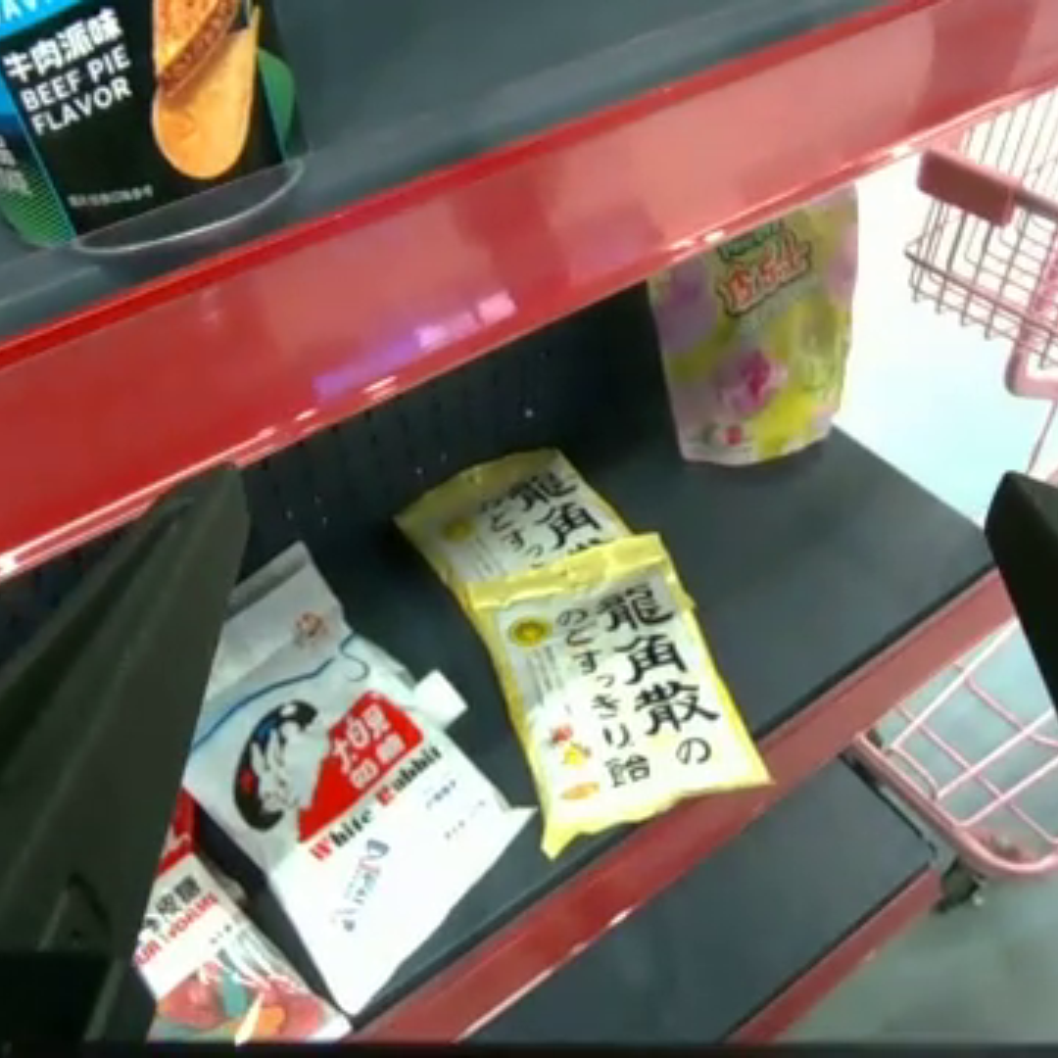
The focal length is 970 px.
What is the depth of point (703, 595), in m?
0.662
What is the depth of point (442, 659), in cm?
63.2
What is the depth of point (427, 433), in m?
0.685
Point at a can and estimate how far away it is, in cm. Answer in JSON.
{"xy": [119, 98], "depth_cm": 17.5}
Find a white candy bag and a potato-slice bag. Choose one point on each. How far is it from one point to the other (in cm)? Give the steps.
White candy bag: at (371, 824), depth ≈ 52.9 cm
Potato-slice bag: at (627, 721), depth ≈ 57.0 cm
Difference across the image ≈ 15.1 cm
Depth difference = 57.0 − 52.9 = 4.1 cm
Straight-line distance = √(difference across the image² + depth difference²) = √(15.1² + 4.1²) = 15.6 cm
